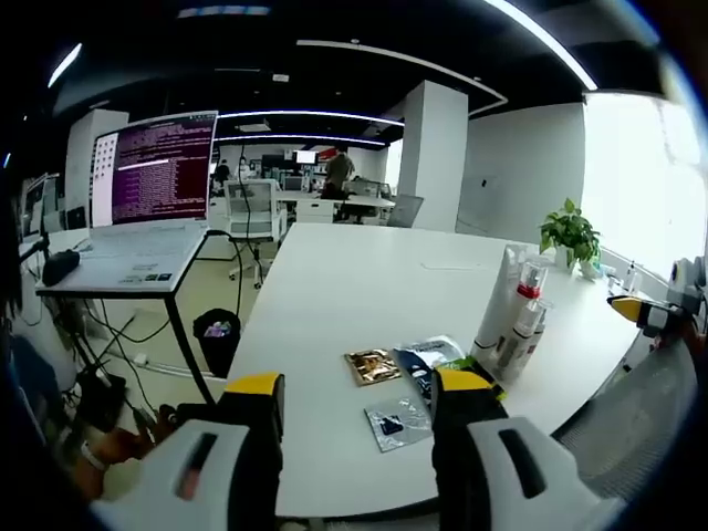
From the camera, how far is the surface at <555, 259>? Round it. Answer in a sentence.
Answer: The distance between the lens and the surface at <555, 259> is 94 cm.
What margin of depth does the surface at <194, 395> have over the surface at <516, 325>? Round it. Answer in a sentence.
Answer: The depth gap between the surface at <516, 325> and the farther surface at <194, 395> is 60 cm.
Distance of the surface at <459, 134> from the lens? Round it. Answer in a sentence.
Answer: The distance between the camera and the surface at <459, 134> comes out to 276 cm.
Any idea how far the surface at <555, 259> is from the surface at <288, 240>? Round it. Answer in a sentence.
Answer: A string stretched from the surface at <555, 259> to the surface at <288, 240> would measure 135 cm.
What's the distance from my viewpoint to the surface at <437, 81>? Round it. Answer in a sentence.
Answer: The camera is separated from the surface at <437, 81> by 262 cm.
